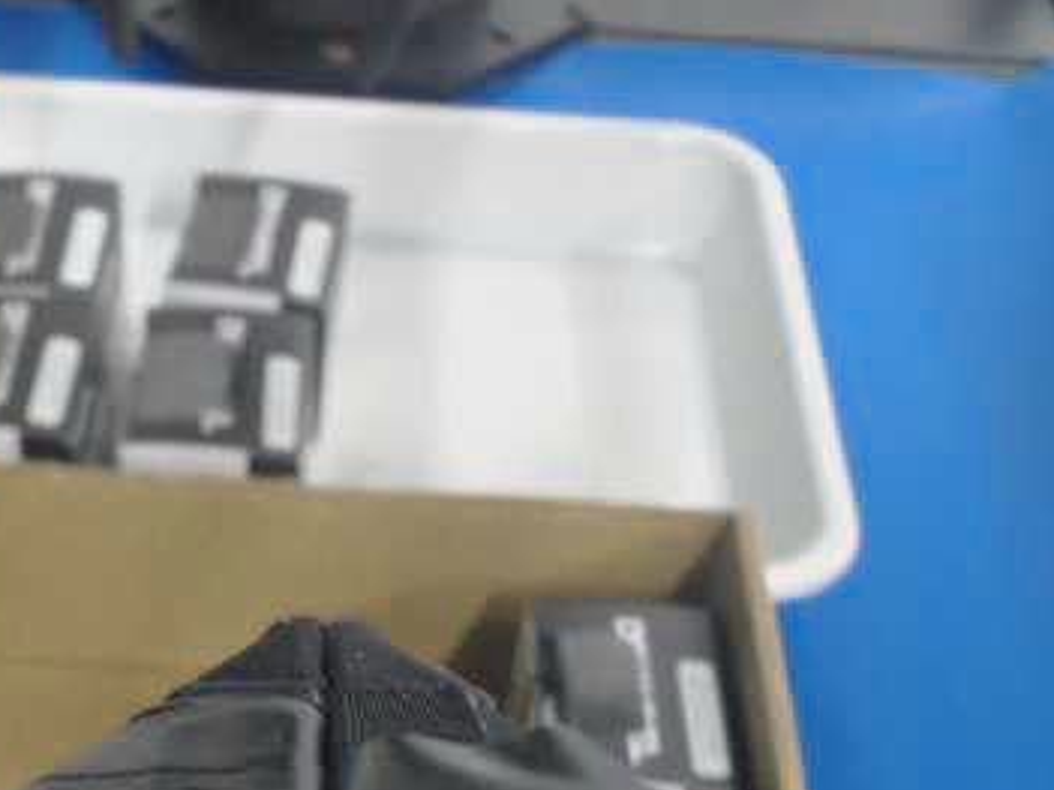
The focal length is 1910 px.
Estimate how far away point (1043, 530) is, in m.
0.581
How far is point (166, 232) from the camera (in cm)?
66.8
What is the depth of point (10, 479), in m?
0.482
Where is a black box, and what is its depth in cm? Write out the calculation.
Location: (259, 250)
Endpoints: (185, 228), (336, 267)
Size in the image = √((336 − 185)² + (267 − 228)²) = 156 px
True size ≈ 4.8 cm
Depth = focal length × true size ÷ size in the image = 1910 × 4.8 ÷ 156 = 58.8 cm
